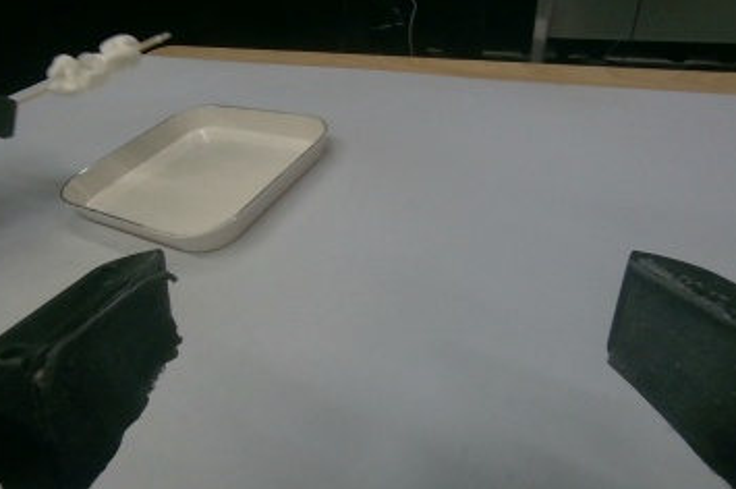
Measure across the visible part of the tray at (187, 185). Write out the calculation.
Actual size ≈ 15.5 cm
Opposite edges: (119, 228), (303, 116)
Apparent size = sqrt((303 - 119)^2 + (228 - 116)^2) = 215 px
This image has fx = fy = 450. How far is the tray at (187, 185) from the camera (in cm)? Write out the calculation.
Depth = focal length * actual size / apparent size = 450 * 15.5 / 215 = 32.4 cm
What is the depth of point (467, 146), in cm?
31.3
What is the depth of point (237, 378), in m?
0.192
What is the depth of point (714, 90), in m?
0.358
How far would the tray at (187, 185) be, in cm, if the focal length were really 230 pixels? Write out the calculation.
Depth = focal length * actual size / apparent size = 230 * 15.5 / 215 = 16.6 cm
